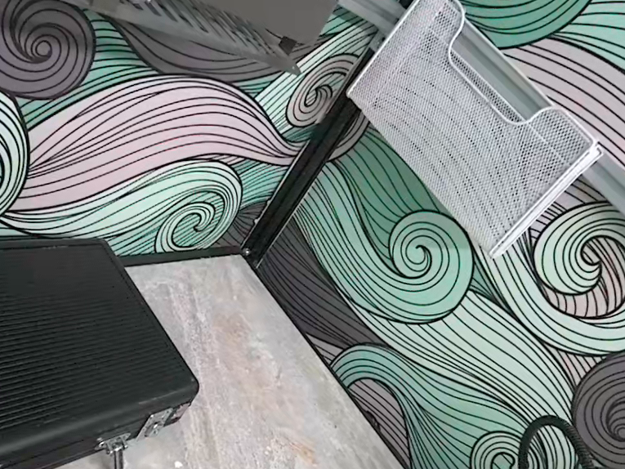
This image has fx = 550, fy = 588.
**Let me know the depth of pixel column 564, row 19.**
684 mm

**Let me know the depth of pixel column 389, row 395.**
820 mm

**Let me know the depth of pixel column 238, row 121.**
722 mm

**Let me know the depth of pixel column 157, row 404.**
485 mm

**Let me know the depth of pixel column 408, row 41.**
684 mm

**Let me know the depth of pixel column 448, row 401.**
771 mm

